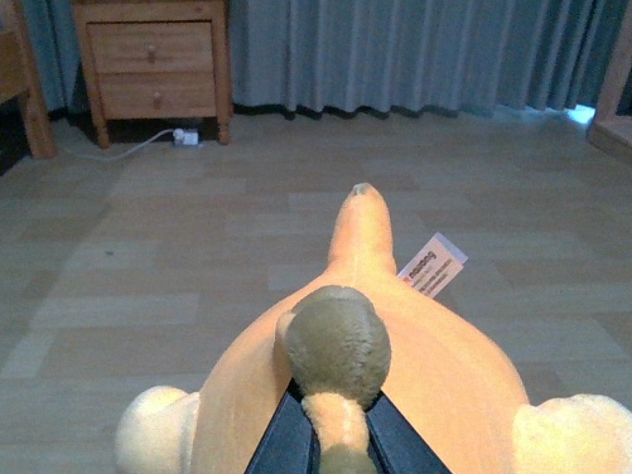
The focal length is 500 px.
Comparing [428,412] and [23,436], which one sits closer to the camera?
[428,412]

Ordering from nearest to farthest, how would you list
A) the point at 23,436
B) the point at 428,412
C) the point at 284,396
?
the point at 284,396 < the point at 428,412 < the point at 23,436

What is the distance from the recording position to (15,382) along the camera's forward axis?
0.783 meters

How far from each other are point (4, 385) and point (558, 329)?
97.2cm

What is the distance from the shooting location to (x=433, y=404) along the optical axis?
0.387 ft

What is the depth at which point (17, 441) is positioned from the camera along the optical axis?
68.5 centimetres

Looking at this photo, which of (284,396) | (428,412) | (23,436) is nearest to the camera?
(284,396)

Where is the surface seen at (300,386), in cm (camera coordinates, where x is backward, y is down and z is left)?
(-8.9, 2.7, 0.3)

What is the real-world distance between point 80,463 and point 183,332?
299 millimetres

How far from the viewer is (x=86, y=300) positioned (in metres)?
0.976

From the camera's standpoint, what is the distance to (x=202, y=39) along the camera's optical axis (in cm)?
157.8

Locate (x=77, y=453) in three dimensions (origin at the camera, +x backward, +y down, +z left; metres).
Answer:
(-0.665, 0.303, 0.334)

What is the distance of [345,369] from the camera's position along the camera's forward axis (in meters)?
0.083

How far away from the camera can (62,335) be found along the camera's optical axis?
0.887 meters

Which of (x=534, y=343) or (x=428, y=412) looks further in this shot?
(x=534, y=343)

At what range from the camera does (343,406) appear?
0.081m

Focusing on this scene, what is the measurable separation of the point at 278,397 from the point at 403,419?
25 millimetres

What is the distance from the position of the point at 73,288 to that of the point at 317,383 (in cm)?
106.0

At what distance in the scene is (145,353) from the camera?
0.854m

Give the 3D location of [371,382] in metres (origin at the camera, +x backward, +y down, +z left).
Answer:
(-0.084, 0.025, -0.009)
